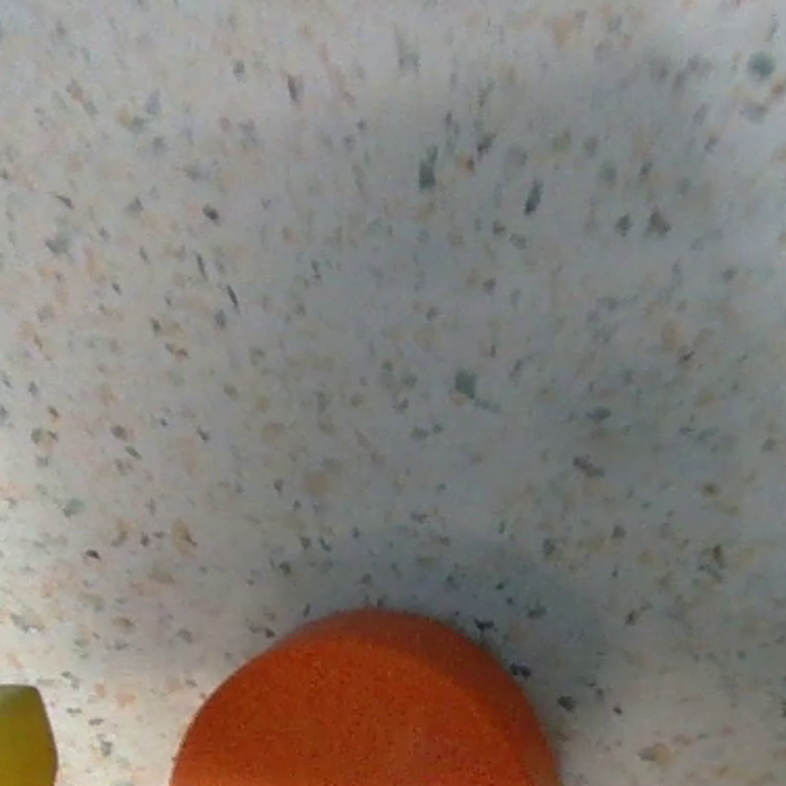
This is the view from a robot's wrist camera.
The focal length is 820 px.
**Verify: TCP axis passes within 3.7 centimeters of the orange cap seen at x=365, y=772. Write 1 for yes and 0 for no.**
1

